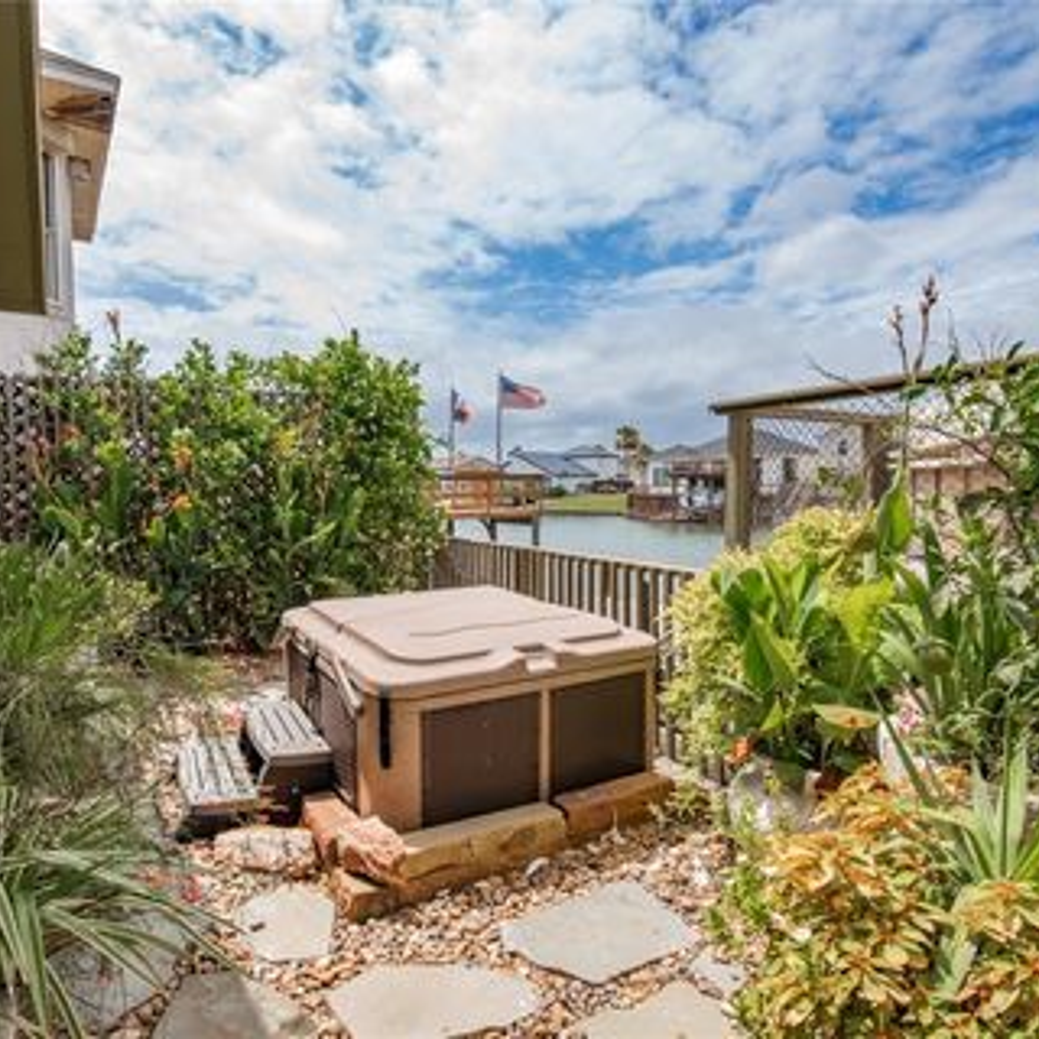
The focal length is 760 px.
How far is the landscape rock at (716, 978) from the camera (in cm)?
233.8
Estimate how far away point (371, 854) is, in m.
2.775
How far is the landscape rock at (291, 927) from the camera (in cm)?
262.7
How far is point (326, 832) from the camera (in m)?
3.092
